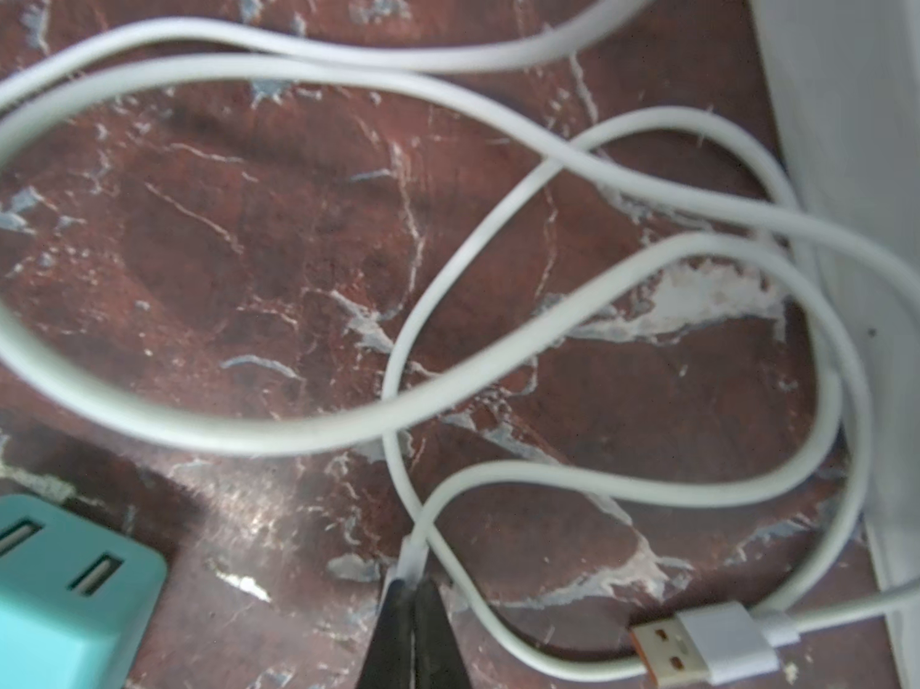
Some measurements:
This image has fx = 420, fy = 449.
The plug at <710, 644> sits 3.9 in from the camera.
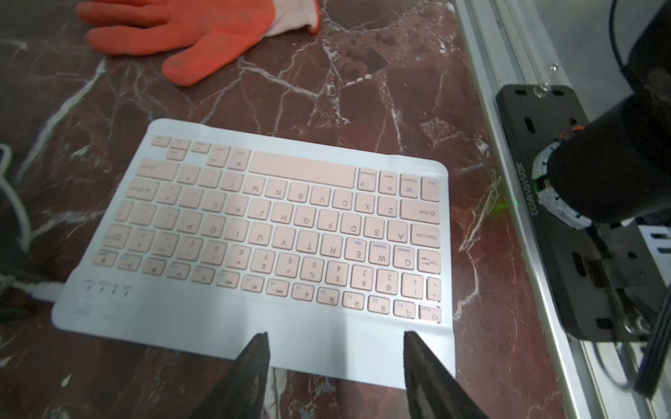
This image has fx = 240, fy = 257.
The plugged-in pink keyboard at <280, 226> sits 6.7 in from the camera.
